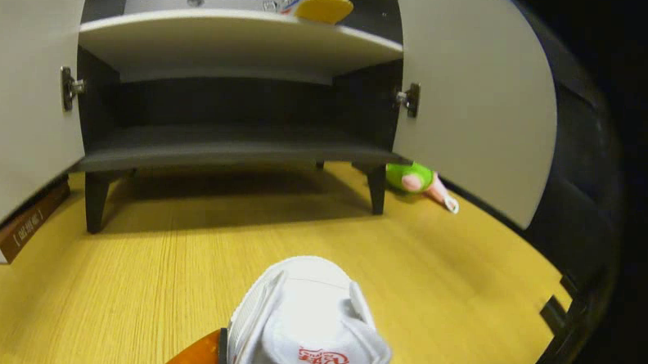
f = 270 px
If I'm looking through this camera, how far away is the cabinet at <236, 143>? Roughly is fine. Write numbers in words.
Answer:
Twenty-nine centimetres
Give me the range from the camera to the brown box at <20, 229>. Roughly is fine. Write numbers in words.
Answer:
Fifteen centimetres
How far into the scene is the wooden floor at <146, 282>, counting from the camera? Roughly is fine. Write numbers in words.
Answer:
Eighteen centimetres
Depth reading at the point at <321, 60>? Roughly is fine. Write numbers in words.
Answer:
Forty centimetres
Estimate the distance from the camera to the point at <40, 280>. Roughly is fine. Write numbers in words.
Answer:
Twelve centimetres
